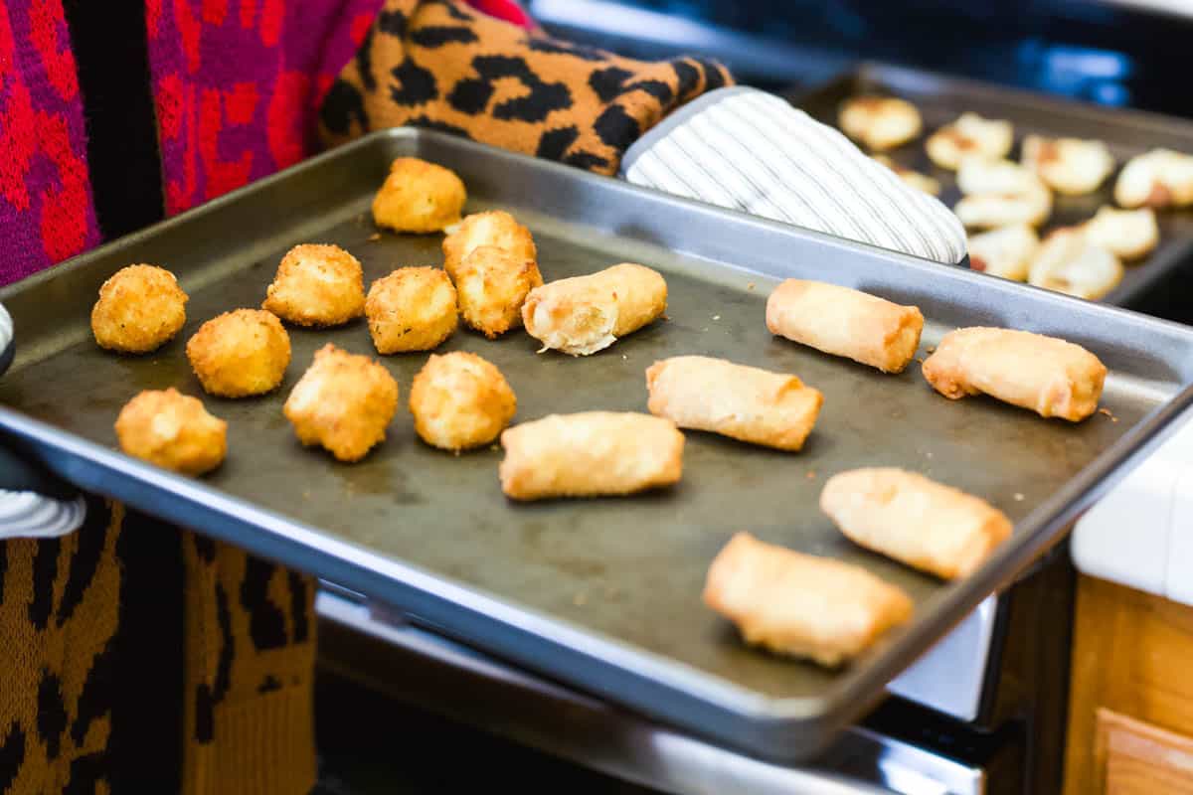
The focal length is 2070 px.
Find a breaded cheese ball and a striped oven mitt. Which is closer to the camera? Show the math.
Breaded cheese ball: at (342, 402), depth ≈ 89.9 cm
Striped oven mitt: at (788, 173), depth ≈ 109.8 cm
Depths: 89.9 < 109.8
Closer to the camera: breaded cheese ball
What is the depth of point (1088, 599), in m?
1.128
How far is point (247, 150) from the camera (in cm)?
117.0
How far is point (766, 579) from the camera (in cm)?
79.3
